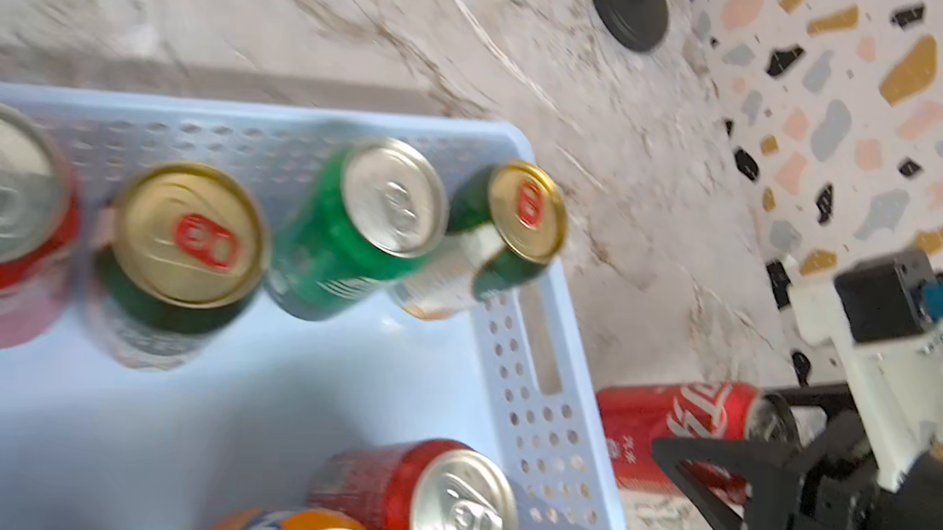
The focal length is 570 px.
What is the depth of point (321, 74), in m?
0.40
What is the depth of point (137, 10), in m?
0.34
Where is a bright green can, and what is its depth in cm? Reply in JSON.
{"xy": [367, 226], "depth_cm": 25.1}
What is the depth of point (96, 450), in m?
0.28
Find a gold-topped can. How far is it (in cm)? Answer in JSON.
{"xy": [509, 216], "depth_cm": 29.7}
